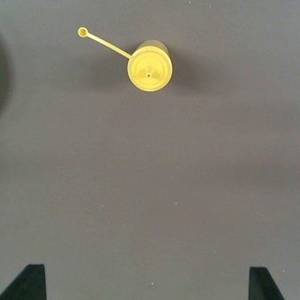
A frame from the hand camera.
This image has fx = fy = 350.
how much to move the arm left or right and up or down so it lines up with the yellow bottle at 149,68
[A] 1.3cm left; 12.0cm down [B] 1.3cm left; 12.0cm up
=> B
If we only count the gripper's forward direction, how far is the yellow bottle at 149,68 from the fingertips?
[A] 5.2cm [B] 21.8cm [C] 10.6cm
=> B
